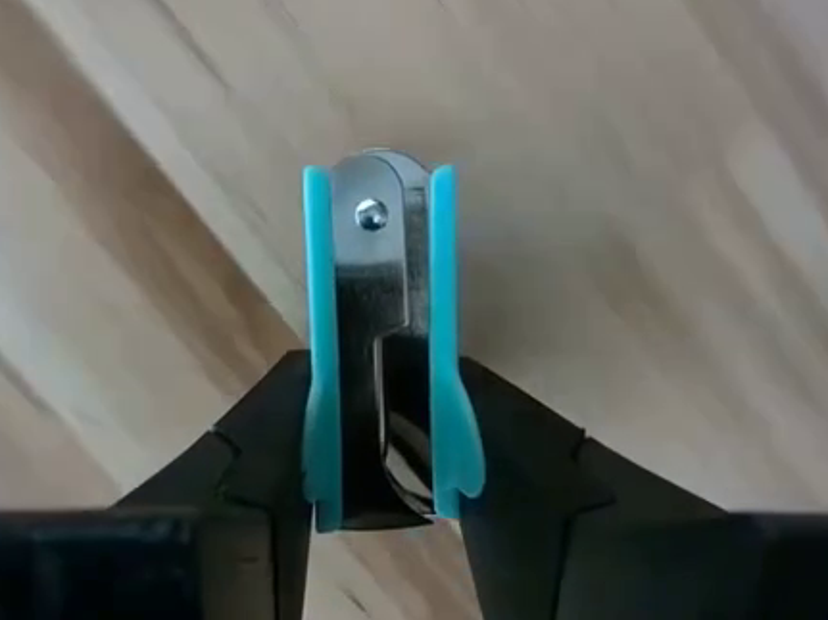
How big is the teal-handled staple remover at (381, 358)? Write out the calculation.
True span: about 5.6 cm
Endpoints: (361, 155), (399, 525)
Apparent span = sqrt((399 - 361)^2 + (525 - 155)^2) = 372 px
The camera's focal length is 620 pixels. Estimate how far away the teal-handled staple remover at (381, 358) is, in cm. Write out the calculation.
Depth = focal length * true span / apparent span = 620 * 5.6 / 372 = 9.3 cm
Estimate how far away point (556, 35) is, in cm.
10.7
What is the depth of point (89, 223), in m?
0.111
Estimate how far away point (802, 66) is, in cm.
10.8
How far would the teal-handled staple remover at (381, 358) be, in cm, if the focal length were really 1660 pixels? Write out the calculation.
Depth = focal length * true span / apparent span = 1660 * 5.6 / 372 = 25.0 cm
